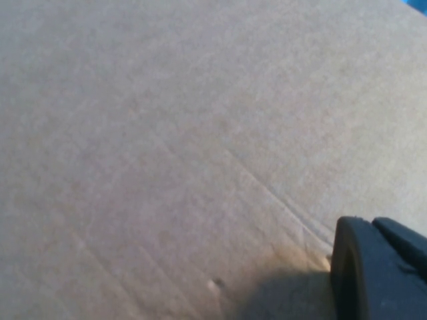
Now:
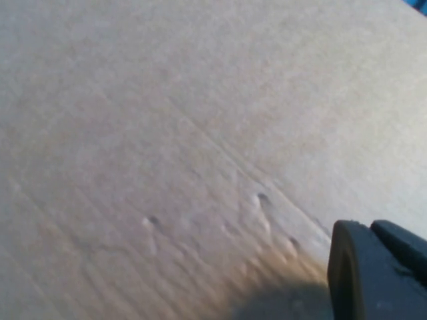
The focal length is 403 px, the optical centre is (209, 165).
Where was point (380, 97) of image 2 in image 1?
out of view
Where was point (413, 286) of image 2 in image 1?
on the gripper
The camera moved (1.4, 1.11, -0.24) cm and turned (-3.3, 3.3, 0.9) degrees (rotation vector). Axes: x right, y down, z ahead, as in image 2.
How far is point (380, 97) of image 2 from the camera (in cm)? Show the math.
Match in image 1: out of view, so can't triangulate
Estimated depth ~ 16.6 cm
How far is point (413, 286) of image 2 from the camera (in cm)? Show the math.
Match in image 1: it moves with the camera, so can't triangulate
Estimated depth ~ 8.0 cm
